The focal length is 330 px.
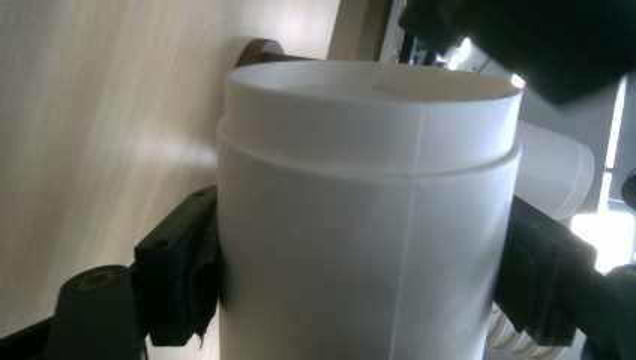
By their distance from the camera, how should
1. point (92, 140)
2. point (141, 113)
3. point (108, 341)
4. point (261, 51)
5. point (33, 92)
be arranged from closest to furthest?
1. point (108, 341)
2. point (33, 92)
3. point (92, 140)
4. point (141, 113)
5. point (261, 51)

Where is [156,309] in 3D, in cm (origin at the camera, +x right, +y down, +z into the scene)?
(-3.2, 2.6, 6.5)

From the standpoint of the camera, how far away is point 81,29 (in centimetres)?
11.2

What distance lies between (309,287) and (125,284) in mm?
34

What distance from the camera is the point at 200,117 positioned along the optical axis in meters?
0.21

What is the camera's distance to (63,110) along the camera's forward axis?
11.3 cm

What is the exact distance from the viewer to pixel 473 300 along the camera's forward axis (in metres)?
0.06

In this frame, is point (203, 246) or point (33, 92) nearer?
point (203, 246)

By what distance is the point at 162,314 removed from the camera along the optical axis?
0.07 meters

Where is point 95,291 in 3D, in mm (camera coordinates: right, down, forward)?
(-39, 20, 57)

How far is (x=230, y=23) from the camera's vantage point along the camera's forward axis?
0.21 metres

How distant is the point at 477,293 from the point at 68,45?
0.460 feet

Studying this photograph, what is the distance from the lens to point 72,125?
0.386 feet

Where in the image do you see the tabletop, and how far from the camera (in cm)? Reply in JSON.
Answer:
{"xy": [98, 113], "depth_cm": 12.8}

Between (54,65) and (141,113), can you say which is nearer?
(54,65)

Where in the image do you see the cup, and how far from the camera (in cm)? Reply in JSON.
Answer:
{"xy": [366, 225], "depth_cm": 4.9}

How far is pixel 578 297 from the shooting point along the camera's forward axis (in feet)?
0.20

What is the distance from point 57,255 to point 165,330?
9.2 cm

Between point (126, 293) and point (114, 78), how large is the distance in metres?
0.11
